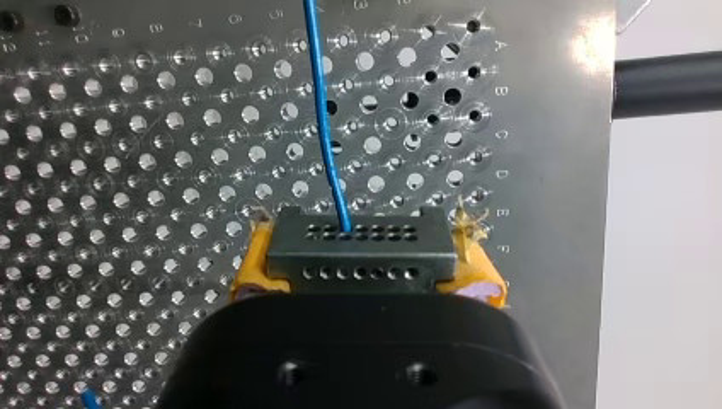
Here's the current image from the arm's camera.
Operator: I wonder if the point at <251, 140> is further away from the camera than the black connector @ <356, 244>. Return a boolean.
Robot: True
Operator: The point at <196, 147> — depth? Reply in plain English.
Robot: Close to 268 millimetres.
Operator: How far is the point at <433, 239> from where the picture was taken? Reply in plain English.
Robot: Roughly 120 millimetres from the viewpoint.
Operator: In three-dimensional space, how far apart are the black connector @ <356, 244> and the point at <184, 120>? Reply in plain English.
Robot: About 180 millimetres.
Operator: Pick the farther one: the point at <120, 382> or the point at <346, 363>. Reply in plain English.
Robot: The point at <120, 382> is the farther one.
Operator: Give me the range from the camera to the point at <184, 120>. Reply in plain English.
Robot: 265 millimetres from the camera.
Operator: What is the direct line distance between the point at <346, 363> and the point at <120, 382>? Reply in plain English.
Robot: Around 301 millimetres, point to point.
